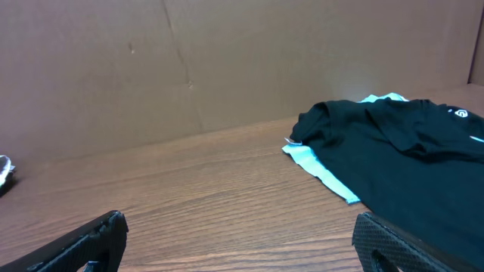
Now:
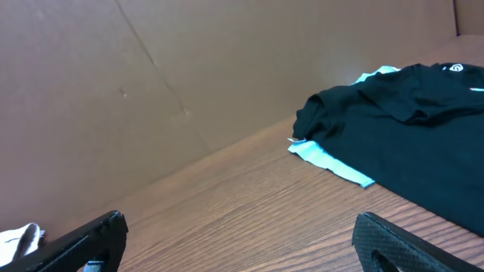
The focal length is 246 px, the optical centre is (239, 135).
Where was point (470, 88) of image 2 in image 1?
[470, 136]
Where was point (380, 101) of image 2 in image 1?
[384, 126]
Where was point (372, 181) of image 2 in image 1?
[357, 199]
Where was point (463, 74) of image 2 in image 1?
[466, 121]
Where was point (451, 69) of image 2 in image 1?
[456, 113]
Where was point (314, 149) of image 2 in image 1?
[307, 155]
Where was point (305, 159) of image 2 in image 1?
[296, 162]
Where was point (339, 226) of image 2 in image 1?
[317, 234]
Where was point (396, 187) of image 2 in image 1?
[379, 211]
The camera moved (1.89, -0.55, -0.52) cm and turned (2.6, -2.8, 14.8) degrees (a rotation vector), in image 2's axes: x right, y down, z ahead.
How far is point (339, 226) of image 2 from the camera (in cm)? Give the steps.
Same point in image 1: (317, 234)
Lens distortion: small
With the camera's turn undone = (317, 234) rotated by (-2.6, 2.8, -14.8) degrees = (357, 223)
Shift in x = 357 - 339 = 18 px
Pixels from centre = 357 - 239 = 118 px
Depth = (focal length * move right - pixels from centre * move ahead) / shift = (246 * 1.89 - 118 * (-0.52)) / 18 = (464.94 - (-61.36)) / 18 = 526.3 / 18 = 29.2 cm
